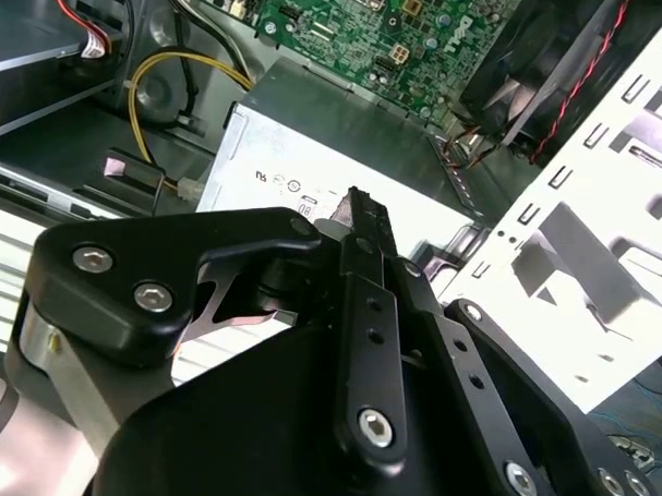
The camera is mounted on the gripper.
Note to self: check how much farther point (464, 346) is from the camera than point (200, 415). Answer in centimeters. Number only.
3.4

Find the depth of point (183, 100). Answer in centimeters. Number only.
34.8

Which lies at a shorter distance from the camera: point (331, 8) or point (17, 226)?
point (17, 226)

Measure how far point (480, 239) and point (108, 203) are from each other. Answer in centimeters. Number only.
19.6

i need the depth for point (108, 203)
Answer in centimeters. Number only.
22.4

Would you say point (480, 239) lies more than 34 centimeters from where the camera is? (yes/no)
no

